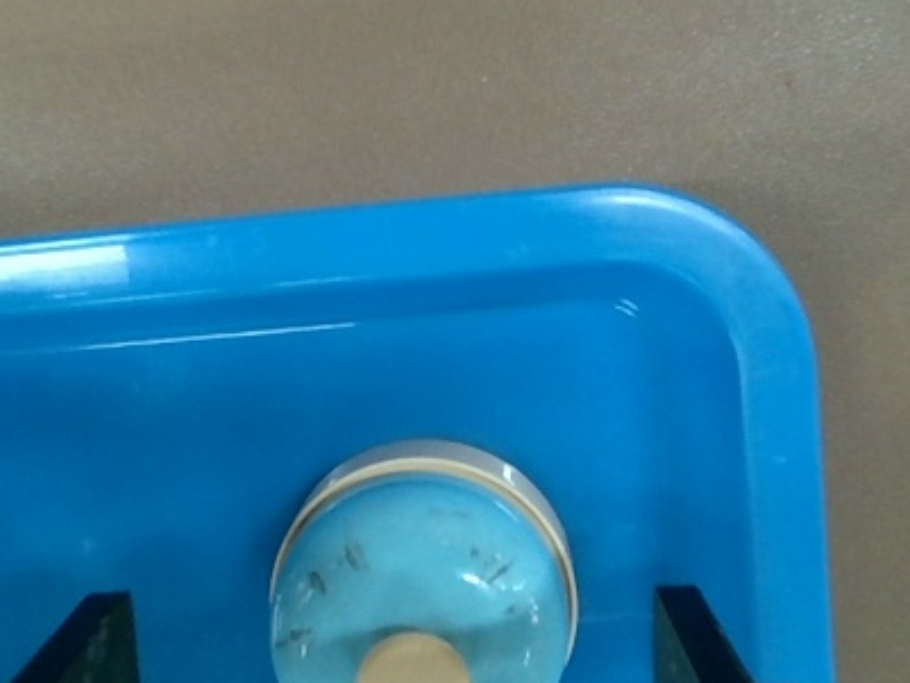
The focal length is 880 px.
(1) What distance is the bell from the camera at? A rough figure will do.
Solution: ~6 inches.
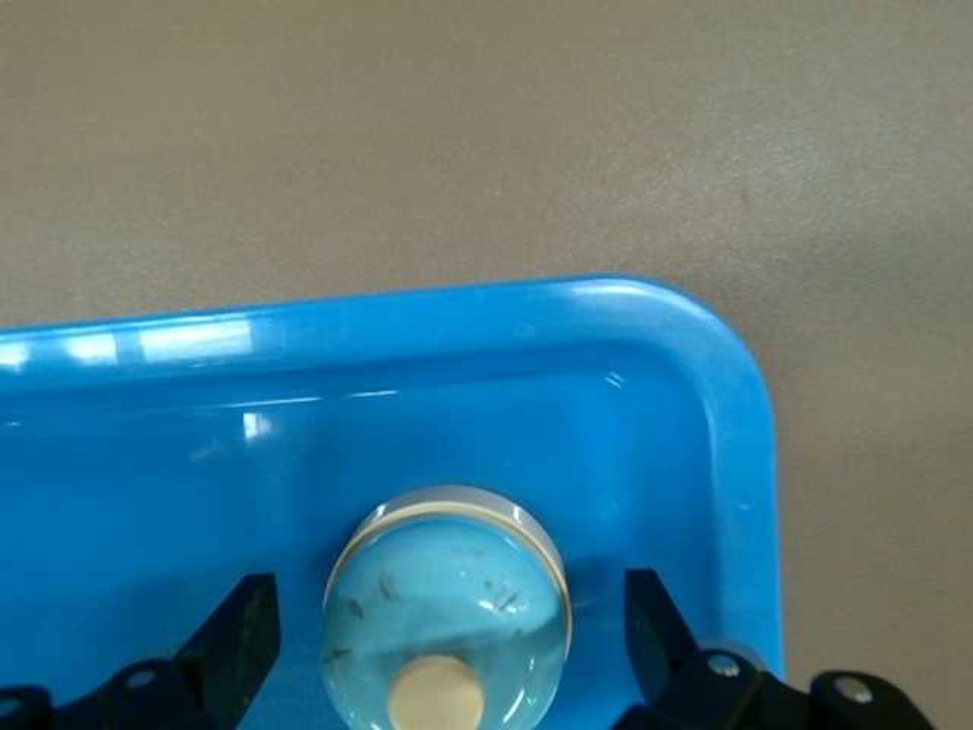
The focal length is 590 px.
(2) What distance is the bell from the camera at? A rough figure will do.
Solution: ~5 inches.
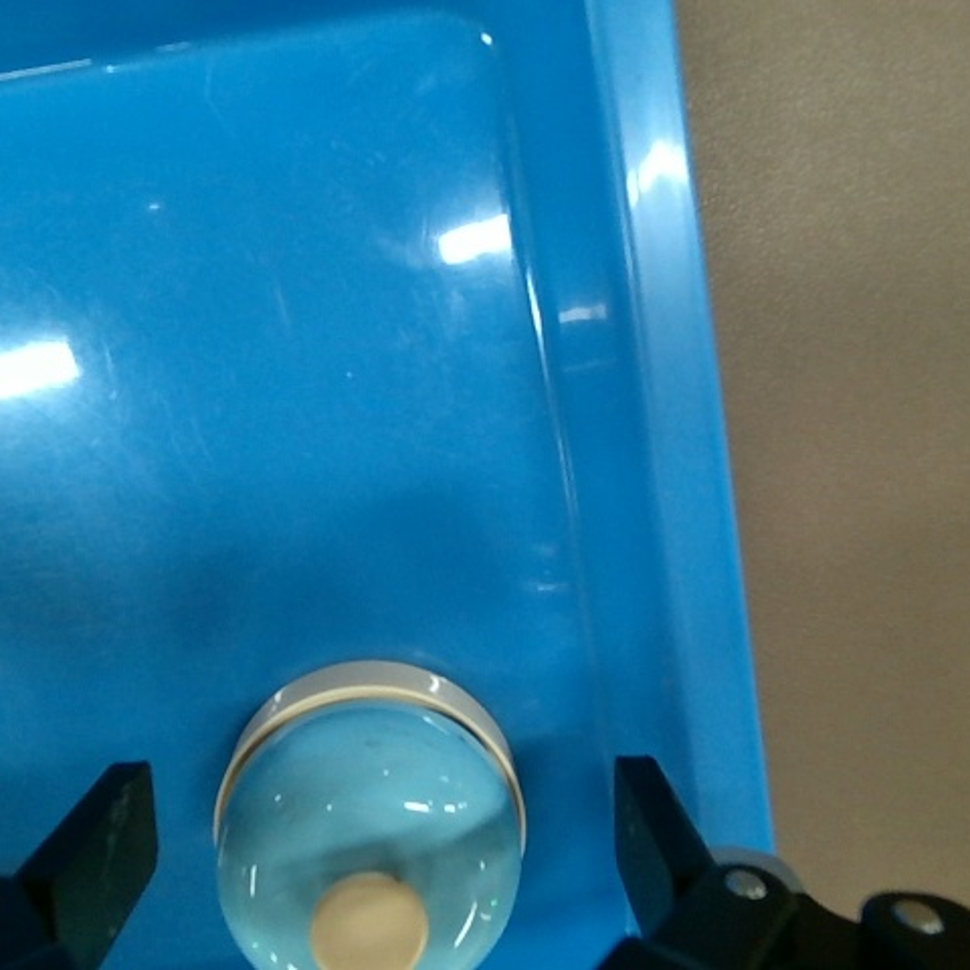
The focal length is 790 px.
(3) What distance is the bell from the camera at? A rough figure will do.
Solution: ~5 inches.
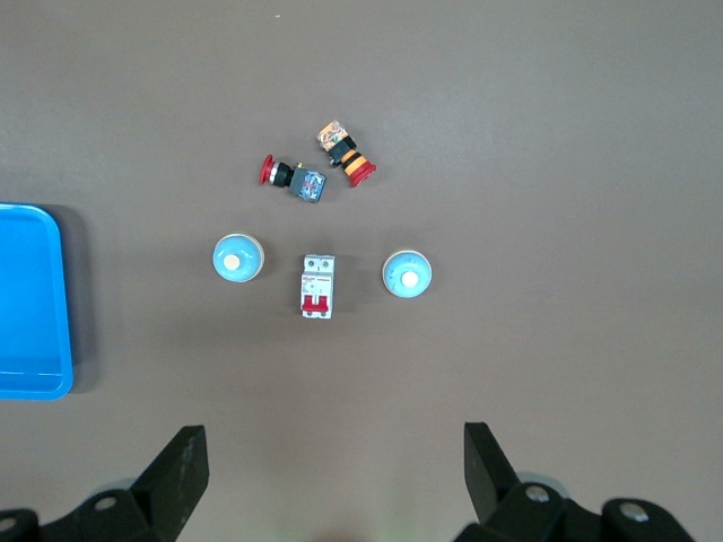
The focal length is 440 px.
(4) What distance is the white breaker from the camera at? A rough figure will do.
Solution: ~21 inches.
